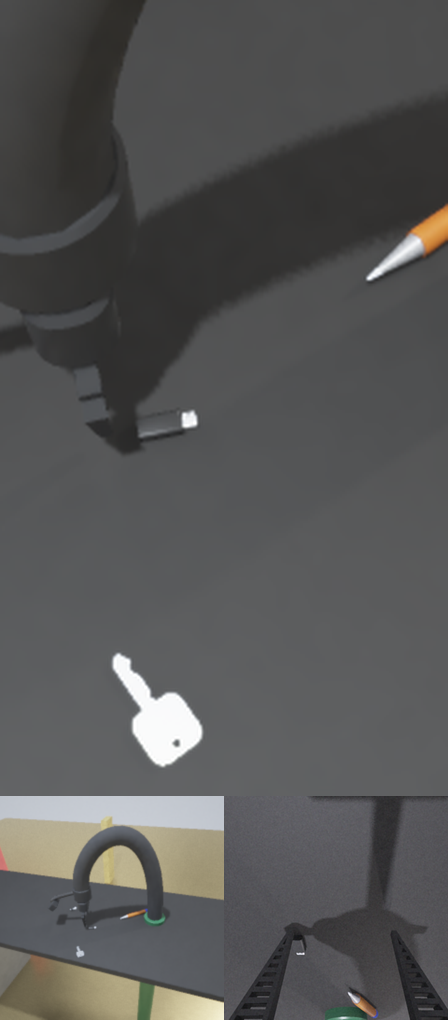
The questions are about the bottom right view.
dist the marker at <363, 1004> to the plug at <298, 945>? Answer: ~0.189 m
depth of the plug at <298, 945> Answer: ~0.161 m
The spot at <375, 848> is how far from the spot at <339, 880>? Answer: ~0.032 m
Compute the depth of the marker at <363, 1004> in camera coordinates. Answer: ~0.277 m
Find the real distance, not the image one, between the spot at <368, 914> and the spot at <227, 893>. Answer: ~0.108 m
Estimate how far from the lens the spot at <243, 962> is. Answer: ~0.200 m
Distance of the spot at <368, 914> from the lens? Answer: ~0.140 m
